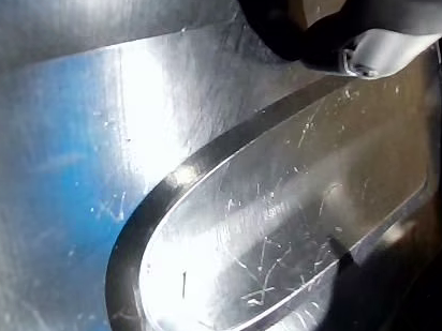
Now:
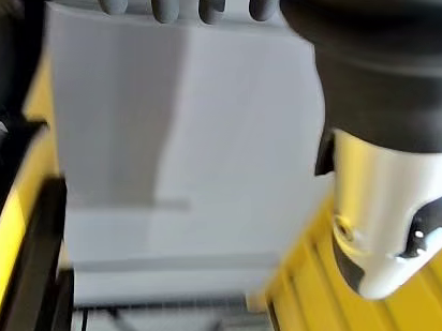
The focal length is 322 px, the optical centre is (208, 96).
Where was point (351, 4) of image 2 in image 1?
on the gripper
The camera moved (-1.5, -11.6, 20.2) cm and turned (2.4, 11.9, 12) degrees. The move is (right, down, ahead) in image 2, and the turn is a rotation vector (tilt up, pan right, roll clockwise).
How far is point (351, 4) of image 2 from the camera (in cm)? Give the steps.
In image 1: it moves with the camera, so can't triangulate
Depth by eye ≈ 5.5 cm
